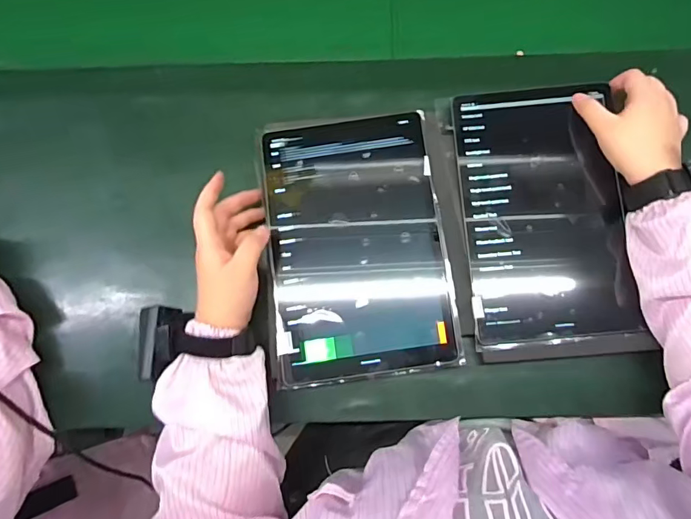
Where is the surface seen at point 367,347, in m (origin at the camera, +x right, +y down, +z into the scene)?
(0.023, 0.084, 0.444)

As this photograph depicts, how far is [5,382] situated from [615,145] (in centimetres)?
61.7

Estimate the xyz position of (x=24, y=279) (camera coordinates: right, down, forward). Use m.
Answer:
(-0.326, 0.021, 0.526)

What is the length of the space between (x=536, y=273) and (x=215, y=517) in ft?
1.152

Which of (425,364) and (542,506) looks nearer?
(542,506)

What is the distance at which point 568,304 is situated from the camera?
0.415 meters

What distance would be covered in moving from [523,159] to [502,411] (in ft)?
0.853

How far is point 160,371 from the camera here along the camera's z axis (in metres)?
0.444

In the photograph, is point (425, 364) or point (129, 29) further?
point (129, 29)

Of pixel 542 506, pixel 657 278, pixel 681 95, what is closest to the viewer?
pixel 542 506

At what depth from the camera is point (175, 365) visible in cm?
43.9

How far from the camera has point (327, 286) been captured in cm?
45.5

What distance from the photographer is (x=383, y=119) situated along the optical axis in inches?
18.96

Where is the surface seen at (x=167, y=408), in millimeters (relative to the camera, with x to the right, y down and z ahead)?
(-154, 132, 435)

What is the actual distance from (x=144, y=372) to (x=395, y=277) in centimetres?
24.4

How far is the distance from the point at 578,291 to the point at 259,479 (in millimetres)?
338

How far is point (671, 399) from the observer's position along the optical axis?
0.375 metres

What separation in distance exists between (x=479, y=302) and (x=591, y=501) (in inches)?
7.68

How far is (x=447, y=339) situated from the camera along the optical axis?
1.416ft

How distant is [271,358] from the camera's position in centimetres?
45.4

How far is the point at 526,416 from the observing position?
456 mm

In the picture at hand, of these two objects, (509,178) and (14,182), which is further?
(14,182)

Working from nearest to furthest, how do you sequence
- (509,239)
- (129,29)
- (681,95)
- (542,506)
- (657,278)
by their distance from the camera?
(542,506), (657,278), (509,239), (681,95), (129,29)
